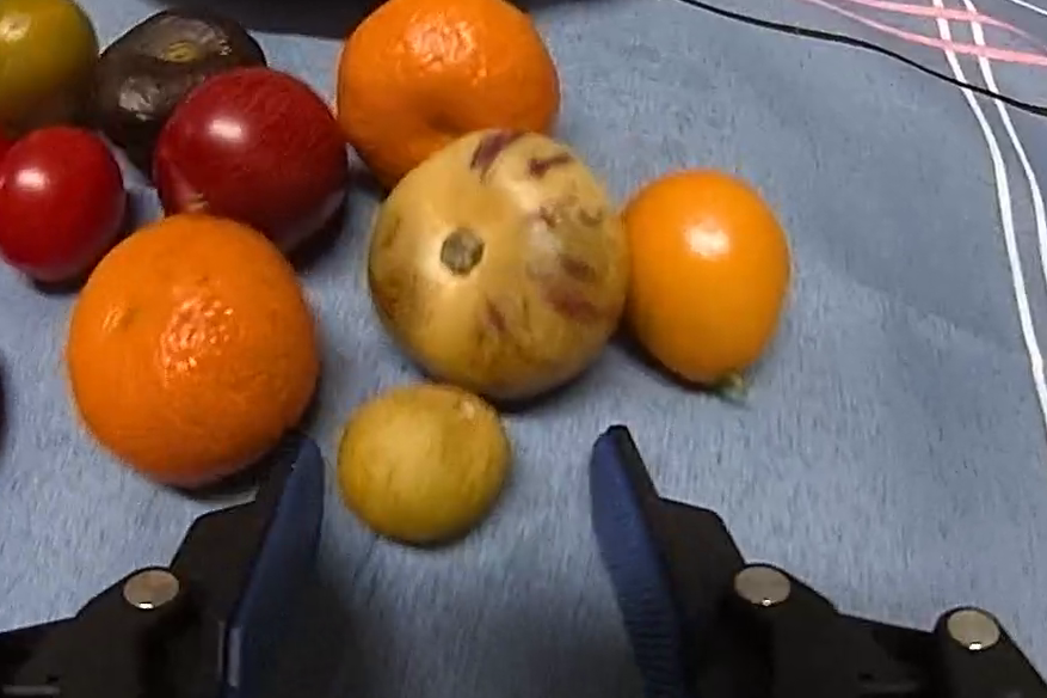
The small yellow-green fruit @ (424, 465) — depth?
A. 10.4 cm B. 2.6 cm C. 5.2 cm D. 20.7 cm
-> A.
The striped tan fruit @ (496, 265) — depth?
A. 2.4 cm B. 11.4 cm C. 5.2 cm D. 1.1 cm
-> B.
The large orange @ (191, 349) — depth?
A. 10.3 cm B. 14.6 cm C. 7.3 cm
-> A.
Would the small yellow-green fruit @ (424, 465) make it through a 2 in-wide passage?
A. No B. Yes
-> B.
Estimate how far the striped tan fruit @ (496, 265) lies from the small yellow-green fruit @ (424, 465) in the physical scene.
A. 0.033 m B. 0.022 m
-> A.
